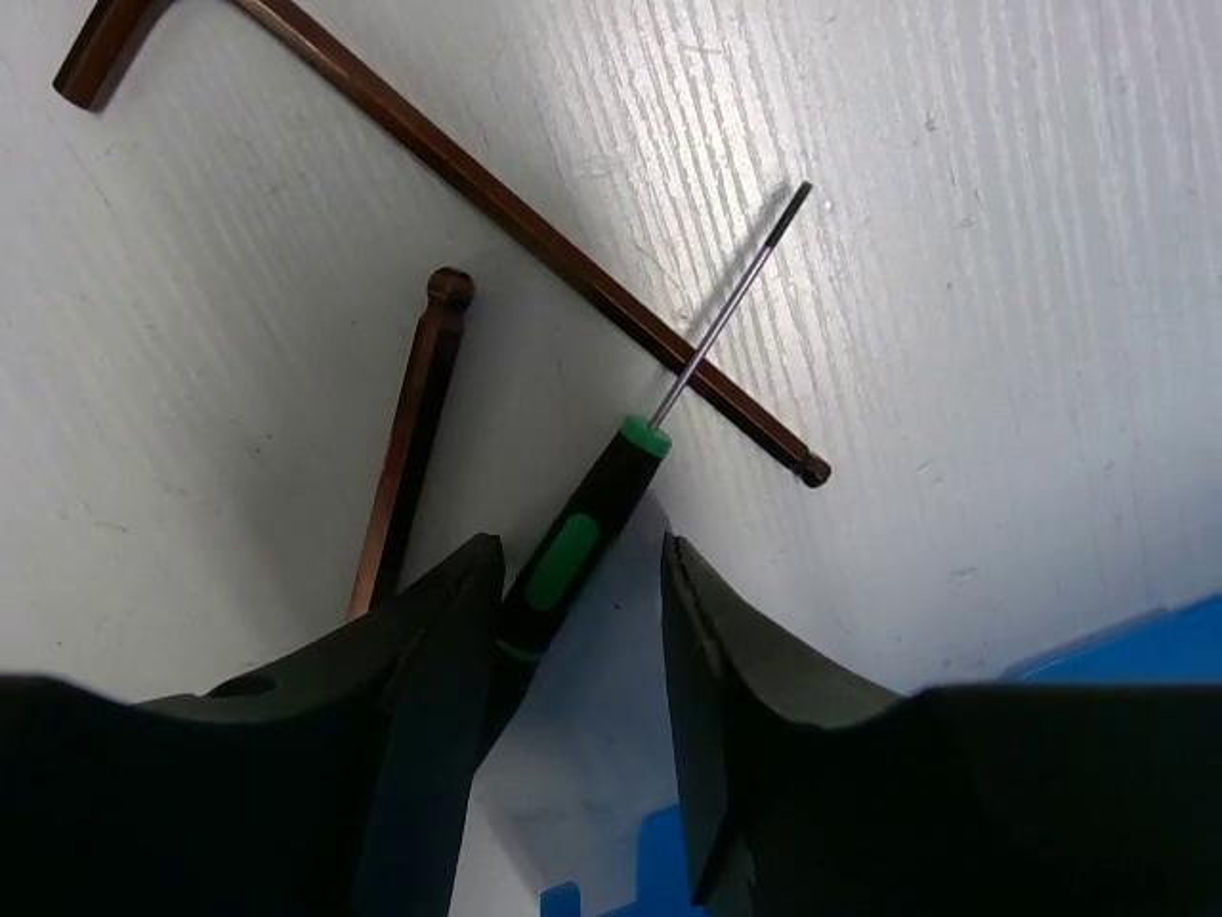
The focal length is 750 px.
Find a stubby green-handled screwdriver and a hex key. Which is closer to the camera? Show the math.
Stubby green-handled screwdriver: at (600, 507), depth ≈ 14.2 cm
Hex key: at (104, 42), depth ≈ 11.6 cm
Depths: 11.6 < 14.2
Closer to the camera: hex key
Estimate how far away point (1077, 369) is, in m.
0.146
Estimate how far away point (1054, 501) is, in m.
0.155
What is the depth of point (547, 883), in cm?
18.1
